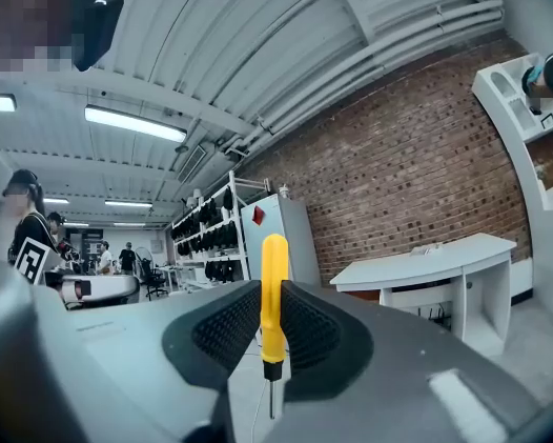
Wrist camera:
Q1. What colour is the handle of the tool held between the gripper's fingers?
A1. The handle is yellow.

Q2. Do you think the screwdriver at x=273, y=289 or the spot at x=353, y=241 is closer to the camera?
A2. the screwdriver at x=273, y=289

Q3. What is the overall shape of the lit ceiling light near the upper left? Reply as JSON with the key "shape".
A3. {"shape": "long rectangle"}

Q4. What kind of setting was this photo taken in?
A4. It was taken indoors, in a large workshop-like room with people and equipment in the background.

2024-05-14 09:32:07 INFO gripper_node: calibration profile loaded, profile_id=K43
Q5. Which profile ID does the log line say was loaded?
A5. Profile ID K43

Q6. Roughly how far is the screwdriver at x=273, y=289 from the spot at x=316, y=155 in the actual scene, in m?
A6. roughly 1.97 m

Q7. How much farther into the scene does the spot at x=140, y=196 lie than the spot at x=330, y=87, in m?
A7. roughly 2.42 m

